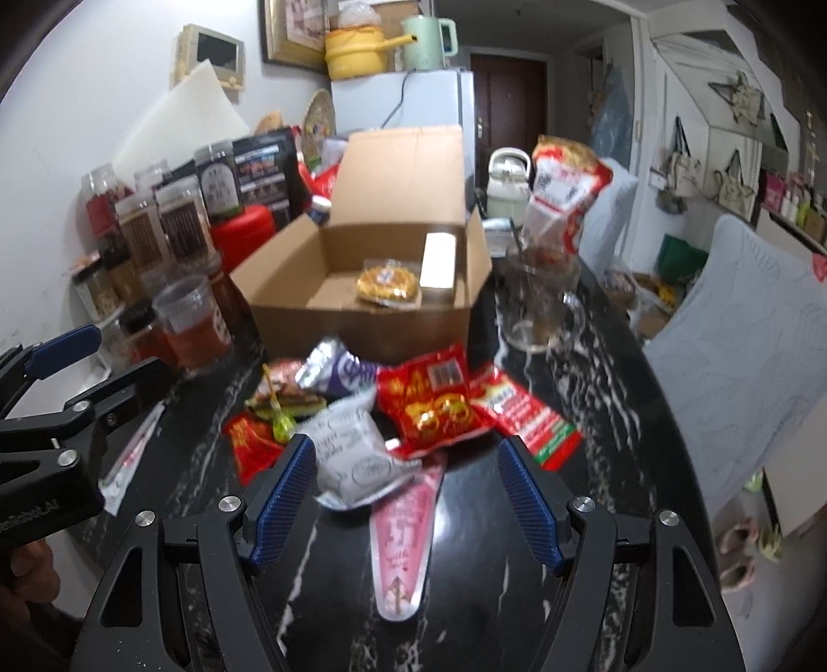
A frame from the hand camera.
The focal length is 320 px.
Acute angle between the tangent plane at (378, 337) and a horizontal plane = 84 degrees
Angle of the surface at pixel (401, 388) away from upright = 50 degrees
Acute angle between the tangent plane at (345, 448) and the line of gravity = 68 degrees
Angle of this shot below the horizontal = 39 degrees
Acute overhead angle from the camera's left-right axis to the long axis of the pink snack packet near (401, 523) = 80 degrees
